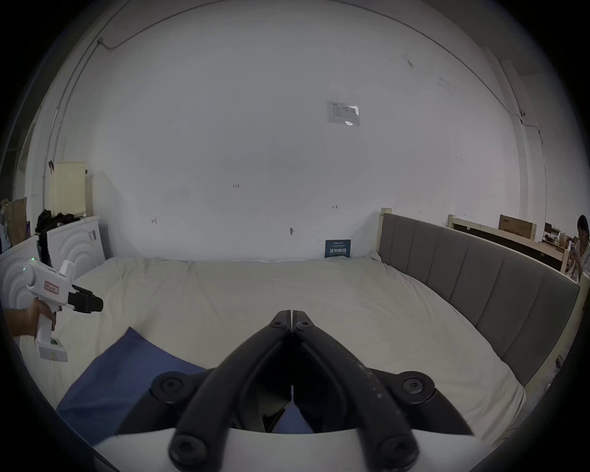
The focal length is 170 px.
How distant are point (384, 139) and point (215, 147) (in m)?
1.13

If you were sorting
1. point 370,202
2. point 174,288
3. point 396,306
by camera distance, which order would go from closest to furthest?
point 396,306
point 174,288
point 370,202

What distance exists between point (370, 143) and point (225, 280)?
1207mm

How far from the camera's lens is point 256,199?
1018mm

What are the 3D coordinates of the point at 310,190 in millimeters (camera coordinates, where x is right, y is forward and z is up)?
(95, 1039, 279)

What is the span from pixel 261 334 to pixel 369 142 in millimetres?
1253

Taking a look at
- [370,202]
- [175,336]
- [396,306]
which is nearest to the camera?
[175,336]

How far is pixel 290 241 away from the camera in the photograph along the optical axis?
1.10 meters

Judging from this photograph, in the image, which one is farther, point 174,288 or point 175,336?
point 174,288

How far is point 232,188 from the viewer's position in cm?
98.6

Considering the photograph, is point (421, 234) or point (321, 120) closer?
point (421, 234)

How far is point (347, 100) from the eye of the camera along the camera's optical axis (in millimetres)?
911

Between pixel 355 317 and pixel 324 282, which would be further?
pixel 324 282

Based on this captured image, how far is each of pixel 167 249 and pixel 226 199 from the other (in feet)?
1.88

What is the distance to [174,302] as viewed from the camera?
0.55 meters

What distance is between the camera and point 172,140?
85.8cm

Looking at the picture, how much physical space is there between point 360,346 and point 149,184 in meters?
1.46

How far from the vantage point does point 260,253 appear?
43.02 inches

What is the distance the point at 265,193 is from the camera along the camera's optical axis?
3.326 ft

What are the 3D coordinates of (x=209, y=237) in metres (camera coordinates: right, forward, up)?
(-0.553, 1.035, -0.003)

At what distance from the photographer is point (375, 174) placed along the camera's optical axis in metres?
1.05

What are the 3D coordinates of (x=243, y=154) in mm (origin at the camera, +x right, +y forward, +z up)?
(-311, 945, 495)

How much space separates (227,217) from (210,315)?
64.8 cm
